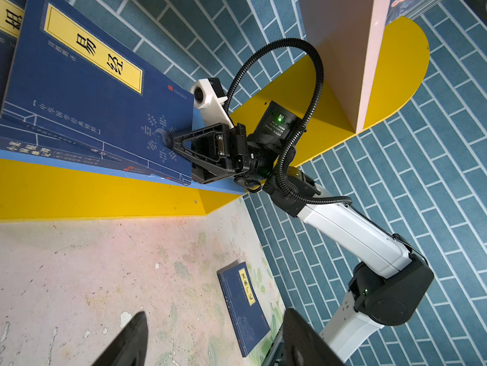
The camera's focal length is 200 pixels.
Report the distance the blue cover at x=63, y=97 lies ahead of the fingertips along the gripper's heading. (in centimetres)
12.1 centimetres
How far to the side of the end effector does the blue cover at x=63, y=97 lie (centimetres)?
left: 11.9 centimetres
